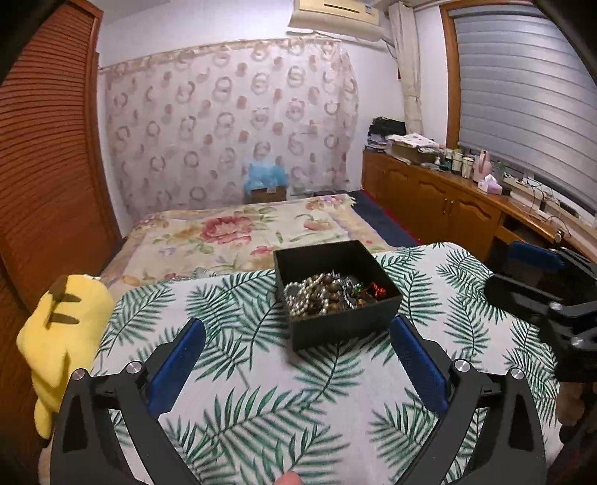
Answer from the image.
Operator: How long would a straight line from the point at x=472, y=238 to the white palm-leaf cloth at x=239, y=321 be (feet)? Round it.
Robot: 5 feet.
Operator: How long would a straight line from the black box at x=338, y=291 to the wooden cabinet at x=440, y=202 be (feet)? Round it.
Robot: 5 feet.
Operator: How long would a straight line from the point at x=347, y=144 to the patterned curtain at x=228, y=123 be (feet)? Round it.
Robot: 4 feet.
